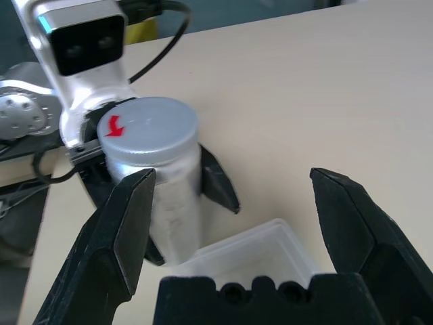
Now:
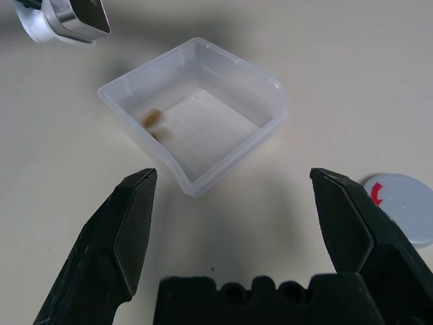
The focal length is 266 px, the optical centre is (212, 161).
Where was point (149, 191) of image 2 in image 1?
on the gripper
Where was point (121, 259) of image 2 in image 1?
on the gripper
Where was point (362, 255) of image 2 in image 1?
on the gripper
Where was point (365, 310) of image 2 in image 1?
on the gripper
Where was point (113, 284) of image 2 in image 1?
on the gripper
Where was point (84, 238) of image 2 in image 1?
on the gripper
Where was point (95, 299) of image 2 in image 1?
on the gripper
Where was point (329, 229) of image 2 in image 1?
on the gripper
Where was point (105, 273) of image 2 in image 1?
on the gripper
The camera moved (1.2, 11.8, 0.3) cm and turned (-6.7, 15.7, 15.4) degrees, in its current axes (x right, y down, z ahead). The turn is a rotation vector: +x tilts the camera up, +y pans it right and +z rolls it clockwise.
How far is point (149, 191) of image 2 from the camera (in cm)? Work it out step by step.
In image 1: it moves with the camera, so can't triangulate
Estimated depth ~ 10.8 cm
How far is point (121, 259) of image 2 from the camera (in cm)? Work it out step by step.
In image 1: it moves with the camera, so can't triangulate
Estimated depth ~ 7.0 cm
